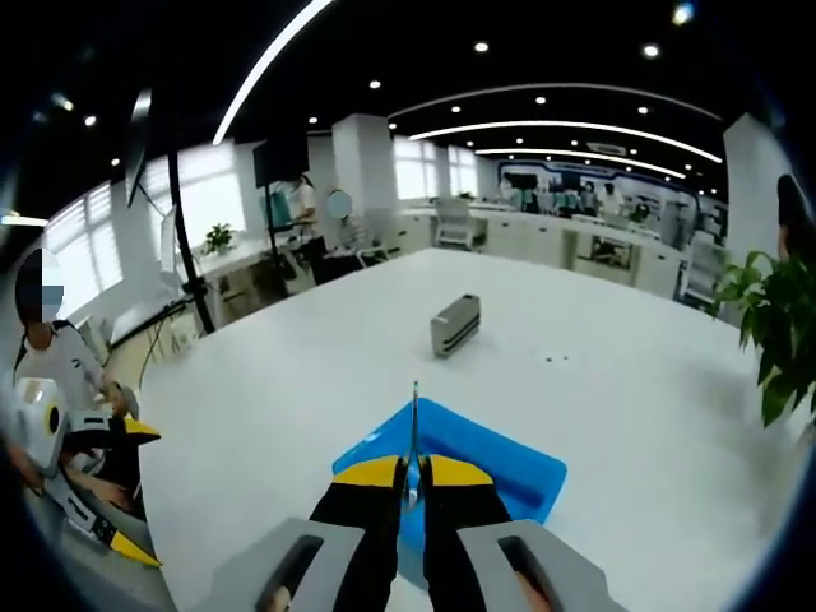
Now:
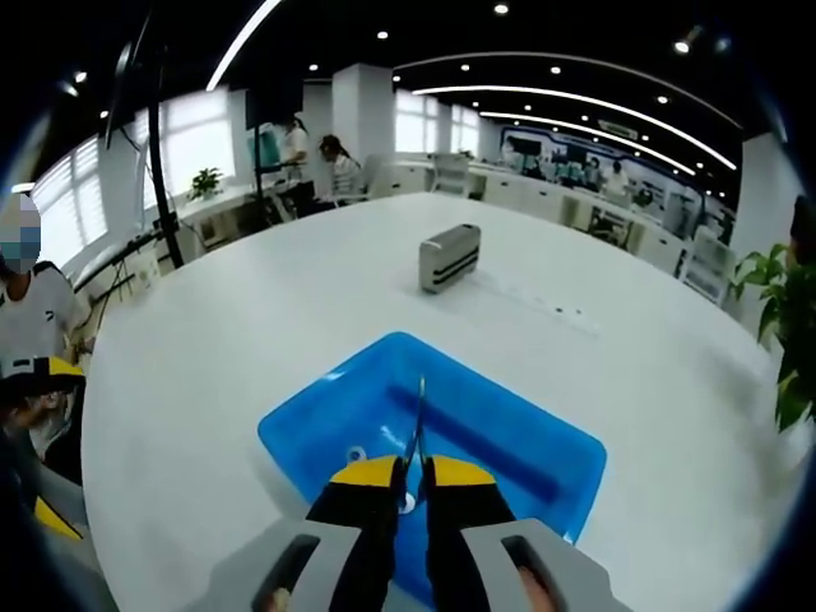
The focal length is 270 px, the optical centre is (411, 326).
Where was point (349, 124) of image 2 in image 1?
[353, 175]
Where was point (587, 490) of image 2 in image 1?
[552, 496]
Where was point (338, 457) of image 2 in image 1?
hidden
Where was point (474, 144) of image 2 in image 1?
[473, 184]
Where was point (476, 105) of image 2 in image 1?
[470, 144]
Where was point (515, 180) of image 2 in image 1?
[515, 219]
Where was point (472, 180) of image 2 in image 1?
[474, 224]
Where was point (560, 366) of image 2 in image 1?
[547, 408]
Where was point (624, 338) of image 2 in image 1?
[608, 374]
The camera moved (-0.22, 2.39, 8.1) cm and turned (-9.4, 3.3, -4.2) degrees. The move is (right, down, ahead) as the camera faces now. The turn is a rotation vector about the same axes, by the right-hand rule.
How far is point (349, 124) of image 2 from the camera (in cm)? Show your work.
In image 1: (353, 175)
Lens distortion: too large to triangulate
Depth by eye ≈ 303.2 cm
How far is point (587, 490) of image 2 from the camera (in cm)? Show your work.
In image 1: (552, 496)
Lens distortion: too large to triangulate
Depth by eye ≈ 9.9 cm
